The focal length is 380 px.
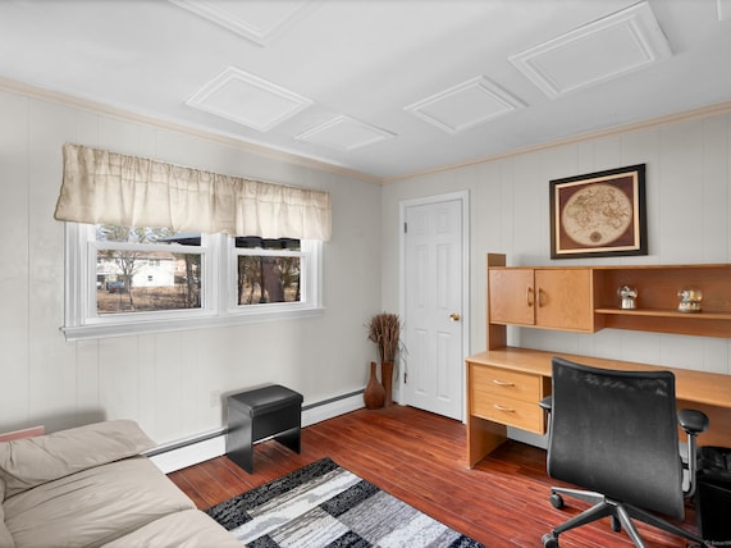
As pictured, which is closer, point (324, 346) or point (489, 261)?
point (489, 261)

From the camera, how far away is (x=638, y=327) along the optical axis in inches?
104

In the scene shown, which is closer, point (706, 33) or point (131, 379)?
point (706, 33)

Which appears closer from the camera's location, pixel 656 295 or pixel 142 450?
pixel 142 450

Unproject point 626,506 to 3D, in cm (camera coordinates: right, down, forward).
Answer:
(132, 118, 196)

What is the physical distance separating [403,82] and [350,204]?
6.19ft

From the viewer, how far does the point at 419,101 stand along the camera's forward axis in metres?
2.36

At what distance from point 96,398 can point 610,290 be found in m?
3.53

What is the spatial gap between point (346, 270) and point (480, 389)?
1.76 metres

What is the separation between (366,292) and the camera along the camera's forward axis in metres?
4.11

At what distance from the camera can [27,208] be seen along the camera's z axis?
7.08 ft

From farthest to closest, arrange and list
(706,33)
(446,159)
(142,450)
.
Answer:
(446,159) > (142,450) > (706,33)

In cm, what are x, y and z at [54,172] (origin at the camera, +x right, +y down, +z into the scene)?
(-183, -60, 224)

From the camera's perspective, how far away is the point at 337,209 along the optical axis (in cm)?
382

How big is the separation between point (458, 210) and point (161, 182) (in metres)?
2.49

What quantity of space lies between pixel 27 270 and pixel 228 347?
4.37ft

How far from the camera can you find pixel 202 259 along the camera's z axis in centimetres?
295

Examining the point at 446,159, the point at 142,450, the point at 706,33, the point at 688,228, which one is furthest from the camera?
the point at 446,159

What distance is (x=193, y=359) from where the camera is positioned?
9.22 feet

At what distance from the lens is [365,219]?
4.11m

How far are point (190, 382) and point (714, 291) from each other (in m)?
3.52

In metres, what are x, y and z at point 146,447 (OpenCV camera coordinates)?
(-1.19, 0.94, 2.07)

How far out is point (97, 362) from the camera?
239cm
